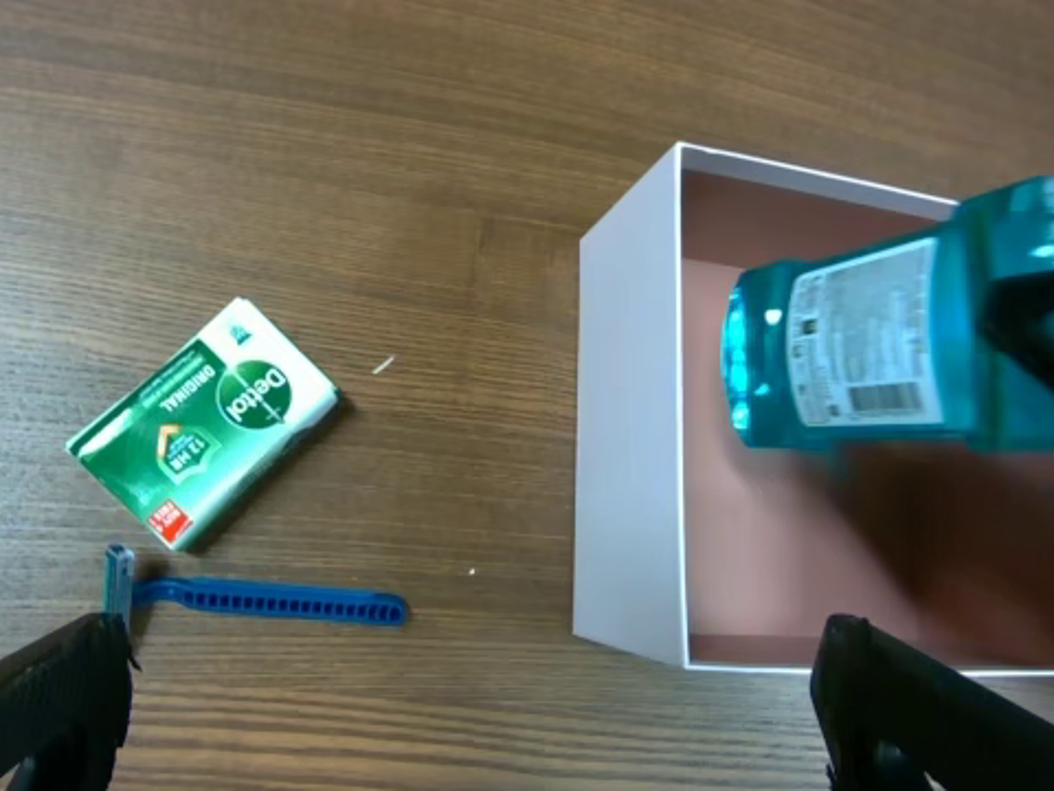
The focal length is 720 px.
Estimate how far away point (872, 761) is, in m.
0.08
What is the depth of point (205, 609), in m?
0.28
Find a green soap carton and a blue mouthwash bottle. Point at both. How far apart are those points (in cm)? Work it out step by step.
Green soap carton: at (189, 440), depth ≈ 26.5 cm
Blue mouthwash bottle: at (861, 361), depth ≈ 23.2 cm
Difference across the image ≈ 23.4 cm
Depth difference = 26.5 - 23.2 = 3.3 cm
Straight-line distance = √(difference across the image² + depth difference²) = √(23.4² + 3.3²) = 23.6 cm
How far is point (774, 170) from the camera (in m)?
0.28
